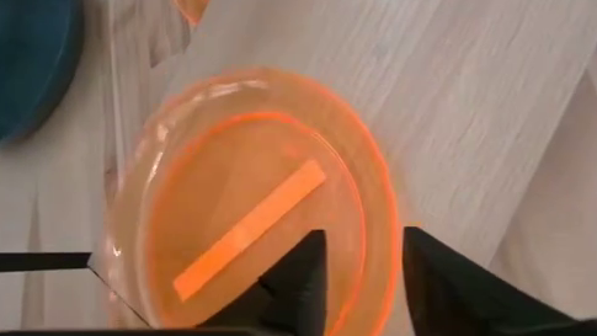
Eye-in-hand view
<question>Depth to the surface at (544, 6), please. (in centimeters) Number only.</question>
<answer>15.0</answer>
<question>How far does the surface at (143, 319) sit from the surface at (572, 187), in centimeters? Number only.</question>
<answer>22.3</answer>
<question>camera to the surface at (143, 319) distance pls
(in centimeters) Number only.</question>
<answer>21.7</answer>
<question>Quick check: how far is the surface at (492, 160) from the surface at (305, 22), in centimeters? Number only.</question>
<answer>11.4</answer>
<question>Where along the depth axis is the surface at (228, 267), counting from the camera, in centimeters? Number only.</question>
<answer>19.5</answer>
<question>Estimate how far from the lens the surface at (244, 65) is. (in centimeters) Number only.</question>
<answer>21.6</answer>
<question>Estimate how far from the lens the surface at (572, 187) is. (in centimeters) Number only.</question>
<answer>17.0</answer>
